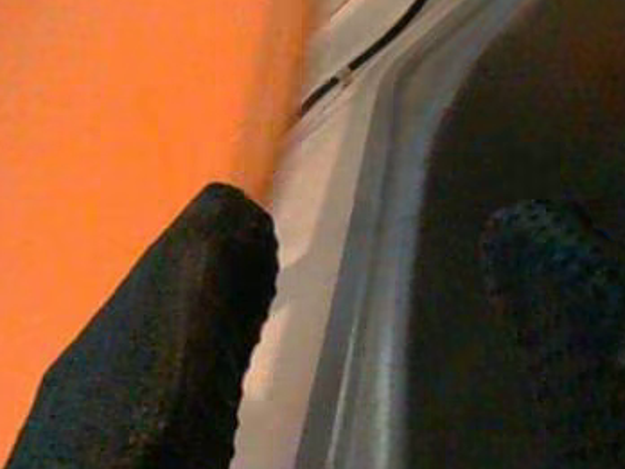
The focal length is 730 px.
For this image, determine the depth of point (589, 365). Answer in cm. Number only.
7.5
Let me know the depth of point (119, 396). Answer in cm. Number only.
6.6
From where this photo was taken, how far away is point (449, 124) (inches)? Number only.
13.0
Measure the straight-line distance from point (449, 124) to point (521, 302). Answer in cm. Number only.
24.7
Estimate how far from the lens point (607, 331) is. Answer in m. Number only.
0.073
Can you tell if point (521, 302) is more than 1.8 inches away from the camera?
Yes.
